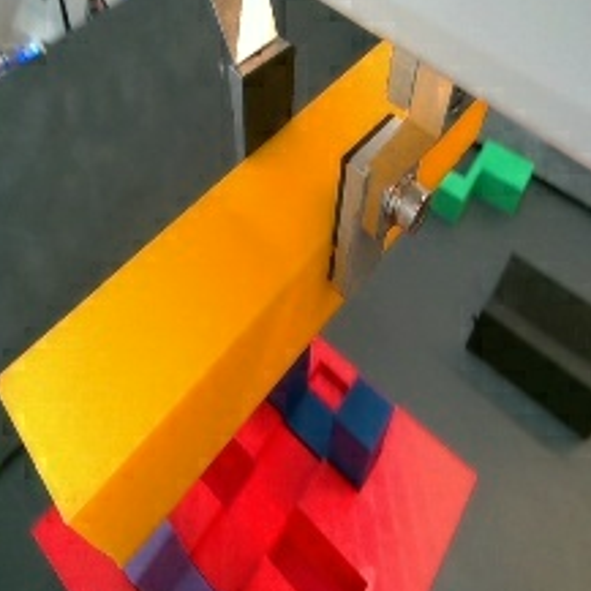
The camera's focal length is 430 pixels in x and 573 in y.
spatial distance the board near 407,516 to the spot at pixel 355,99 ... 0.224 m
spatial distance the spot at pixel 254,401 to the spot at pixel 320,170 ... 0.067 m
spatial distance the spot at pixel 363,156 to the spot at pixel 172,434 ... 0.078 m
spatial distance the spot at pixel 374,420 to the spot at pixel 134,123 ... 0.332 m
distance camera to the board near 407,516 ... 0.302 m
